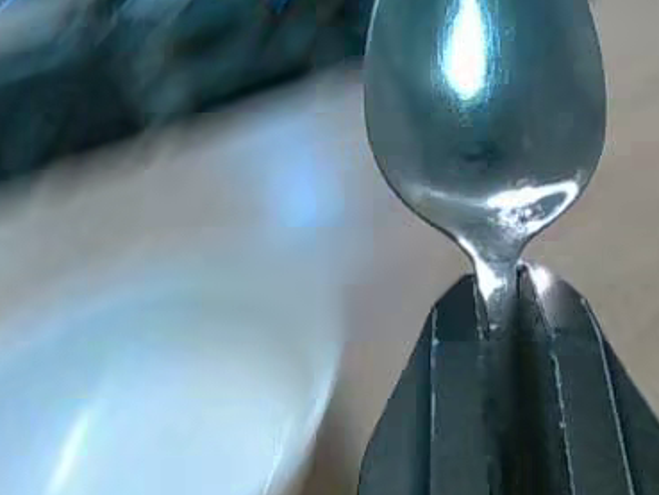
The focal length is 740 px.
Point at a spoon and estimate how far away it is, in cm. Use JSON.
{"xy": [484, 83], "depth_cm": 11.6}
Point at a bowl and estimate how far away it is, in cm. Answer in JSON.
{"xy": [102, 467], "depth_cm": 27.6}
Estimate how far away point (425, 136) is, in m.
0.12
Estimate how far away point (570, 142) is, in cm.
12.0
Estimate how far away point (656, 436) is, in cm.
7.5
